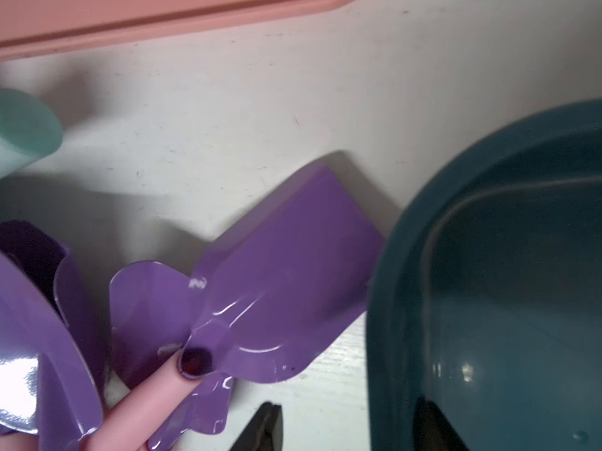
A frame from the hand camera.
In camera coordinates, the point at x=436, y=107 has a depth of 0.117 m.
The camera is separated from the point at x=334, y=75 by 0.127 m.
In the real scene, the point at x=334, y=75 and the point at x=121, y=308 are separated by 0.139 m, point to point.
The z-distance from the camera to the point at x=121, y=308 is 0.160 m.
